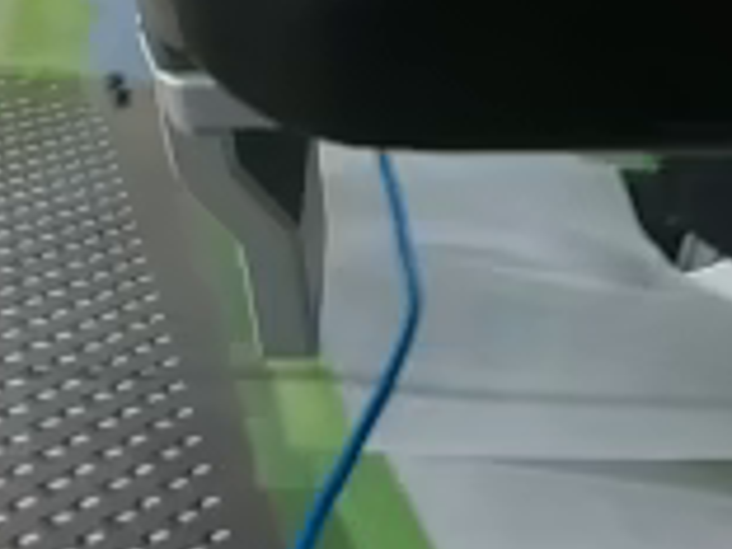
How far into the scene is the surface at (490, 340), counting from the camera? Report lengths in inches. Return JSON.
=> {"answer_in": 26.6}
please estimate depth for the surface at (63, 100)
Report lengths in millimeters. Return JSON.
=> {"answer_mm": 858}
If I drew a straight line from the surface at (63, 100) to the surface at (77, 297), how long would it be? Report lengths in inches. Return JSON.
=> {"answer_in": 10.7}
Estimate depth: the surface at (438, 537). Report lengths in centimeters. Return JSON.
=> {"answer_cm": 49.3}
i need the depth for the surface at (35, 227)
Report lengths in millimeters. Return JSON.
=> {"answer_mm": 680}
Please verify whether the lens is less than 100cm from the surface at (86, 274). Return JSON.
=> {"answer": true}
